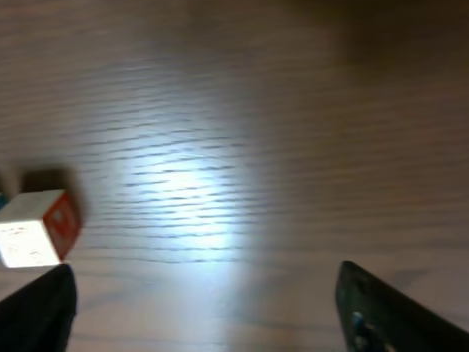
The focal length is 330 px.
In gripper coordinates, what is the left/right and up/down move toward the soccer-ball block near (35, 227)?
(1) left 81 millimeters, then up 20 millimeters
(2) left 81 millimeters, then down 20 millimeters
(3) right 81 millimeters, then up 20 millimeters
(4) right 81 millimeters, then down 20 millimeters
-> 2
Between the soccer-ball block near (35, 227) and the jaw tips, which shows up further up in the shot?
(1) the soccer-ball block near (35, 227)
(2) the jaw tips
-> 1
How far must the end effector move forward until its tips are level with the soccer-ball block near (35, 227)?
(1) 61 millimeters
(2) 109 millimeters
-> 1
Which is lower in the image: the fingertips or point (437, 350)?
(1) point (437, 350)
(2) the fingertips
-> 1
